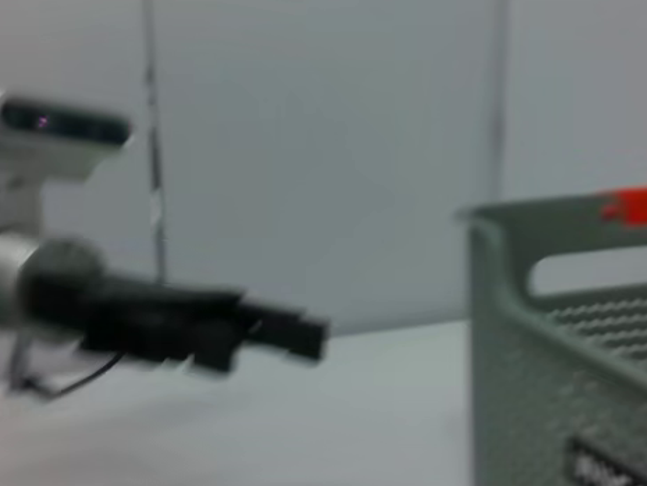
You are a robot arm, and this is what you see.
In this picture, how far from the camera is the point at (473, 394)?
49.8 centimeters
In this picture, how far from the camera is the point at (194, 439)?
67.8 centimeters
In this picture, how far from the camera is the point at (235, 467)?
63.1 centimeters
In this picture, how far from the camera is the point at (238, 385)?
78.8 centimeters
In this picture, how far from the camera is the point at (6, 380)?
83.5 centimeters
In this picture, how far from the camera is the point at (529, 464)?
43.9 centimeters
